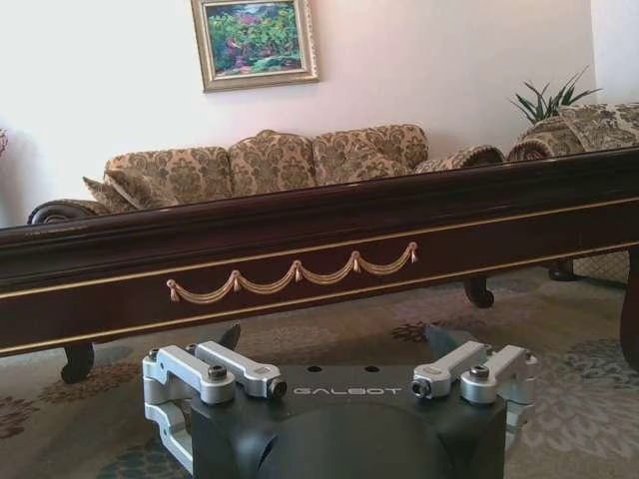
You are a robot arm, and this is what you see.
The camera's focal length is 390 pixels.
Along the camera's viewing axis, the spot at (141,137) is 248 centimeters out.
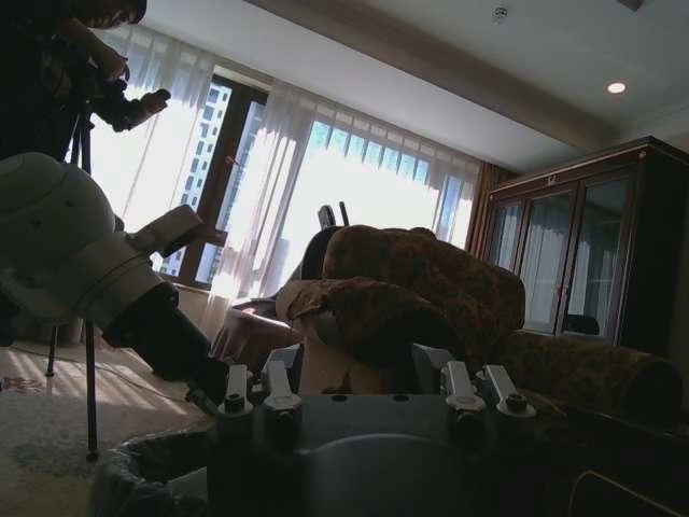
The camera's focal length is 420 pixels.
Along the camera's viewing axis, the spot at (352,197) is 360 centimeters out.
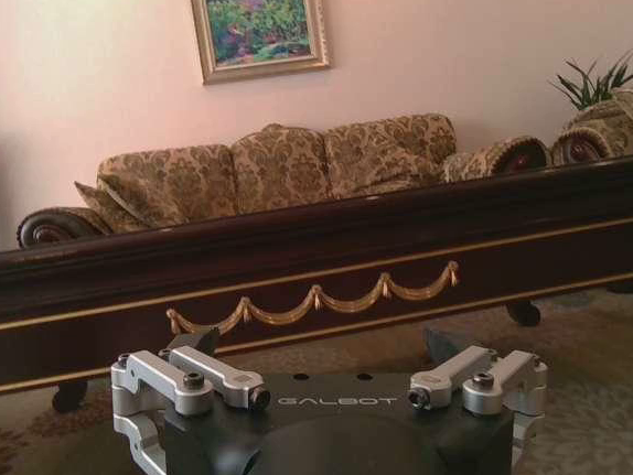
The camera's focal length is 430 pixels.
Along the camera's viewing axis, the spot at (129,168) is 217 centimeters out.
